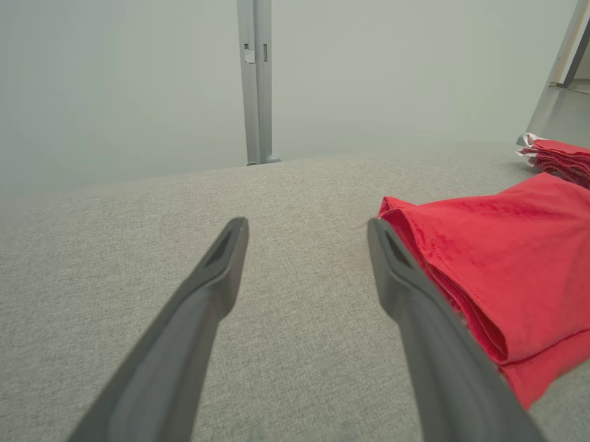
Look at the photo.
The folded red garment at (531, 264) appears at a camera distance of 0.238 m.
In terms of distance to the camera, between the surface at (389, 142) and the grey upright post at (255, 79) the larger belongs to the surface at (389, 142).
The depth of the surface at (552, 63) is 0.914 m.
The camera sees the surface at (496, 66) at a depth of 0.859 m.
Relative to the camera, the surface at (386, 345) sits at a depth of 0.202 m.
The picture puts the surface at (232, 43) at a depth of 0.605 m.
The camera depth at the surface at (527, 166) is 0.465 m.
